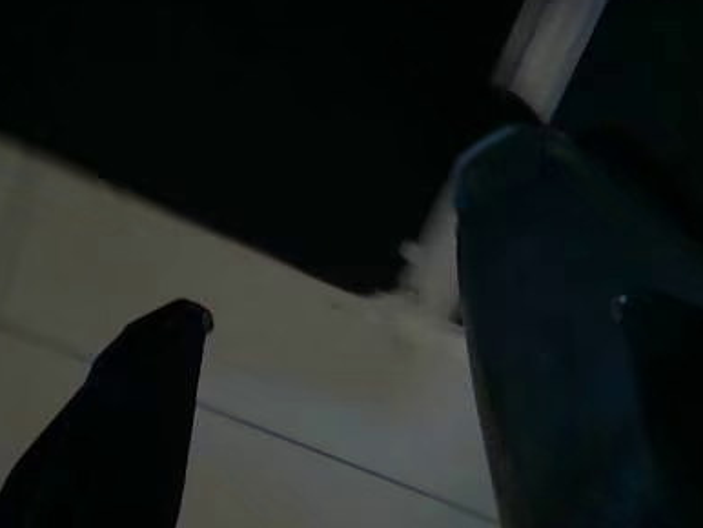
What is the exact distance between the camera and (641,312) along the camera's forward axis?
0.109 metres

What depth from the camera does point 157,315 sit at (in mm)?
105

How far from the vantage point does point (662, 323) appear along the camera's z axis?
4.06 inches

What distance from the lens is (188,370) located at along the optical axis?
0.106 metres
